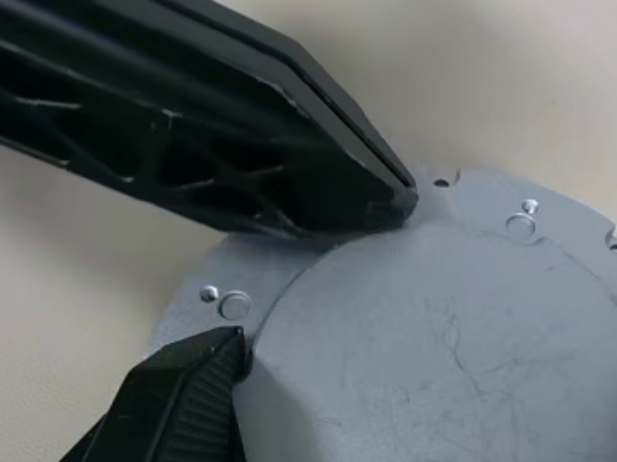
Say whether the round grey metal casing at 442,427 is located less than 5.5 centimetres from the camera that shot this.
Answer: no
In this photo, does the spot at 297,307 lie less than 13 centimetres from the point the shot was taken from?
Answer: yes
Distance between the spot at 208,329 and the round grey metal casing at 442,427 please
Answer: Best guess: 3.7 centimetres.
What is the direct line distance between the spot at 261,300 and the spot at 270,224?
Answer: They're about 1.2 centimetres apart.
